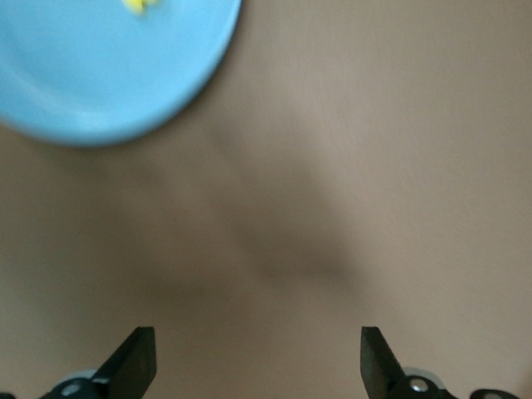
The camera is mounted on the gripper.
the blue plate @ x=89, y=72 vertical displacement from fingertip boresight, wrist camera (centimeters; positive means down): -13.8
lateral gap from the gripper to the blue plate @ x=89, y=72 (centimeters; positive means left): +11.0
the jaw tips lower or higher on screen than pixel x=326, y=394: higher
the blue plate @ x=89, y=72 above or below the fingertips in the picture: above
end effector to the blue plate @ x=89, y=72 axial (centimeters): 6.5
